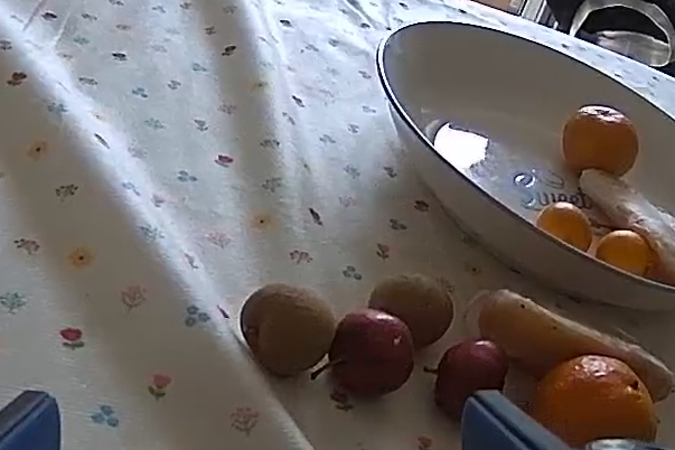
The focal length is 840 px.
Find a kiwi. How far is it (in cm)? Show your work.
Pixel: (283, 321)
Edge pixels: (253, 293), (320, 360)
Size in the image = sqrt((320 - 253)**2 + (360 - 293)**2) = 95 px
Physical size ~ 2.8 cm
Depth = focal length * physical size / size in the image = 840 * 2.8 / 95 = 24.8 cm
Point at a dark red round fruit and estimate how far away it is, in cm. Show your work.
Pixel: (470, 367)
Edge pixels: (434, 396), (503, 349)
Size in the image = sqrt((503 - 434)**2 + (396 - 349)**2) = 83 px
Physical size ~ 2.6 cm
Depth = focal length * physical size / size in the image = 840 * 2.6 / 83 = 26.3 cm
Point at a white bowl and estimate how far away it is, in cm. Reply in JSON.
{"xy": [483, 100], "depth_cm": 42.0}
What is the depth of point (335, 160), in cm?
35.7
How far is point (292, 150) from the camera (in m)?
0.34
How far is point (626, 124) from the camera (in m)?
0.39
